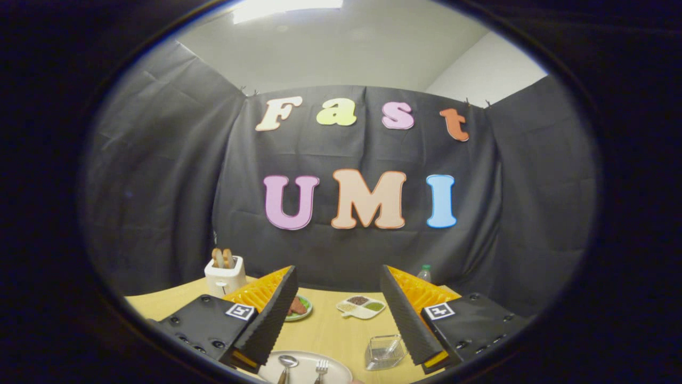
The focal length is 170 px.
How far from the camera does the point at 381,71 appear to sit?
5.318 ft

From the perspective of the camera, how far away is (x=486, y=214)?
2.385ft

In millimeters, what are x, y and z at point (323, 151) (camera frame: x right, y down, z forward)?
(-111, -288, 897)

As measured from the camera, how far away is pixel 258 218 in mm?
849

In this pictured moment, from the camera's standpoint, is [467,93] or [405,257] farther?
[467,93]

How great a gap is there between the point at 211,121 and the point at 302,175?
33.60 inches

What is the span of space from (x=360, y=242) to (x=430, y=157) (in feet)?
2.08

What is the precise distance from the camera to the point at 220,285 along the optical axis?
38.4cm

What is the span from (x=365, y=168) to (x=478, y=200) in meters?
0.66

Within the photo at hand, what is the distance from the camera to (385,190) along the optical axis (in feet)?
2.74

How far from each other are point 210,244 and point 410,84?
9.673ft

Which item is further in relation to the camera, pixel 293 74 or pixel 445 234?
pixel 293 74

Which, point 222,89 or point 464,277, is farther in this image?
point 222,89

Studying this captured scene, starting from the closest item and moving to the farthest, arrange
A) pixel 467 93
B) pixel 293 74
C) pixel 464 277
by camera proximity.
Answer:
pixel 464 277, pixel 467 93, pixel 293 74

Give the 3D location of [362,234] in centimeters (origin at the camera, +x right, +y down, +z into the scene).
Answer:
(8.5, 19.1, 80.3)

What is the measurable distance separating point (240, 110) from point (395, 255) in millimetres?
1567

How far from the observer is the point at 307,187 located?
0.86 metres

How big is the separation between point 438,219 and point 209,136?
4.905 feet

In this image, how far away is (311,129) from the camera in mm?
929

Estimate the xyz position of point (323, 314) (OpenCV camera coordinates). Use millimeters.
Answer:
(-76, 470, 488)

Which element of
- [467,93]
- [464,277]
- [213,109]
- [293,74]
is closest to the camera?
[464,277]

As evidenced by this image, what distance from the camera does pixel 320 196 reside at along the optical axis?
855mm

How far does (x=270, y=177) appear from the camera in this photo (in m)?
0.88
